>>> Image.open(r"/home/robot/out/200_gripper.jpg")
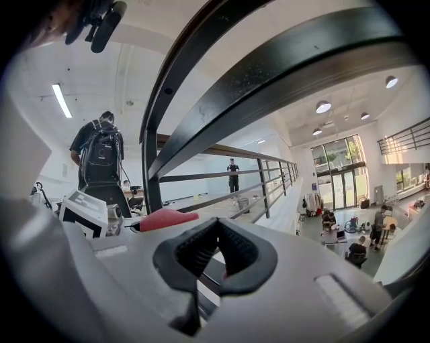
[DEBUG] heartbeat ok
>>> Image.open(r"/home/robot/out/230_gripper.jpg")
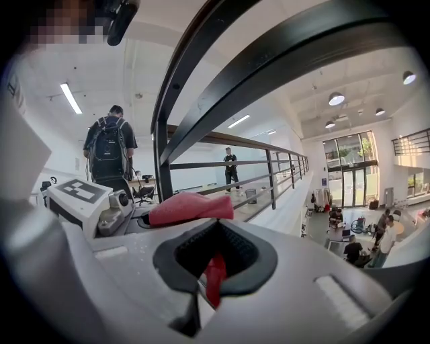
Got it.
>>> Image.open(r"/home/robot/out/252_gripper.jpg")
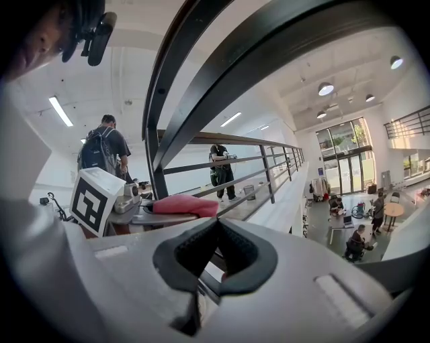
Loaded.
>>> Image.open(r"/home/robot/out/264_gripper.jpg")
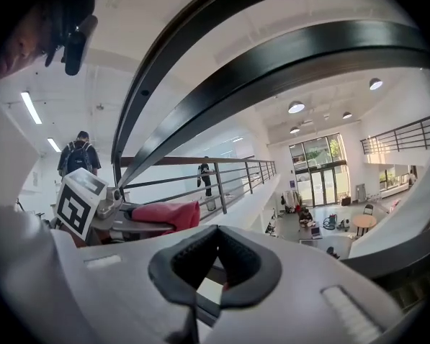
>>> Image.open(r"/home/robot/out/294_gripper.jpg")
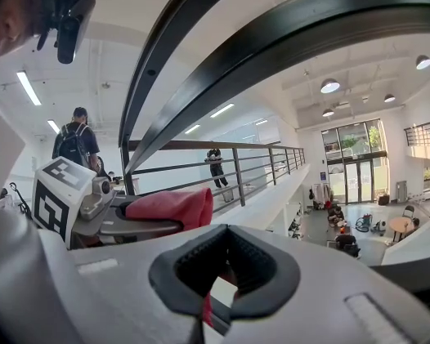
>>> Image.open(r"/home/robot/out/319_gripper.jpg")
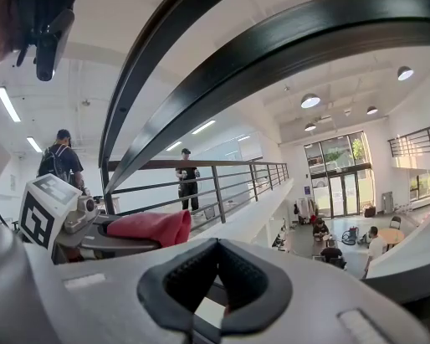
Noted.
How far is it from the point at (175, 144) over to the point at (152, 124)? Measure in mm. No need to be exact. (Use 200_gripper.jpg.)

276 millimeters

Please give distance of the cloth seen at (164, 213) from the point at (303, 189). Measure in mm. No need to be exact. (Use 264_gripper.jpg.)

7494 millimeters

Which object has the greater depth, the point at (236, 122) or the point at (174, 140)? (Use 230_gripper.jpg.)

The point at (236, 122)

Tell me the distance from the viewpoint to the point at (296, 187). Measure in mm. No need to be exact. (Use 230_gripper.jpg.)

2062 millimeters

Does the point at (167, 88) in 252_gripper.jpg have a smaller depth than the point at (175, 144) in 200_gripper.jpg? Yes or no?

No

